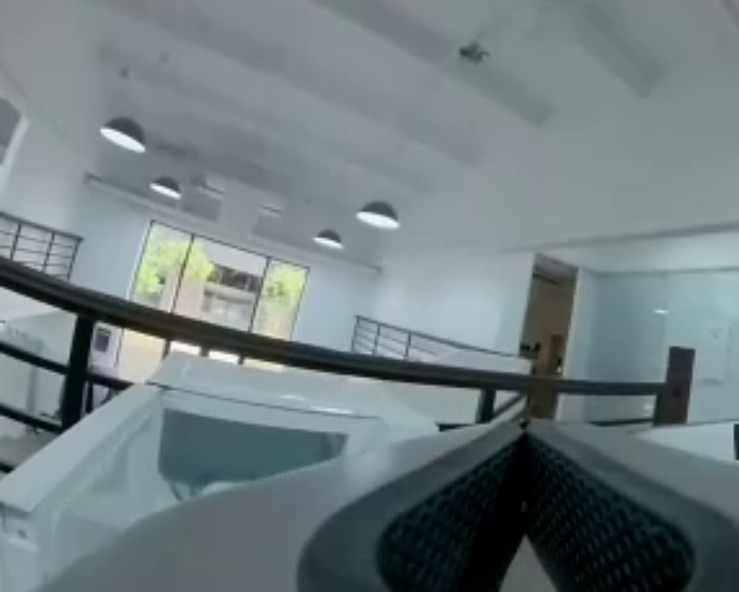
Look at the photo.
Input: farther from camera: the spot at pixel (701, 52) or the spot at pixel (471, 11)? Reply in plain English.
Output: The spot at pixel (471, 11) is further away.
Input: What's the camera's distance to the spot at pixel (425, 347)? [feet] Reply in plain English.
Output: Roughly 19.4 feet.
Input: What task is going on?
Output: No clear task can be made out, as the gripper is just near a white box-like object with a dark panel.
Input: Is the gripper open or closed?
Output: Closed or nearly closed, with fingertips meeting.
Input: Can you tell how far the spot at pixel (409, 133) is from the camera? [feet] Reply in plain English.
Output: 16.1 feet from the camera.
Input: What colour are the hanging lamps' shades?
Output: The lamp shades are dark grey.
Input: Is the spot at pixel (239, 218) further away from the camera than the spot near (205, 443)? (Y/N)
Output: Y
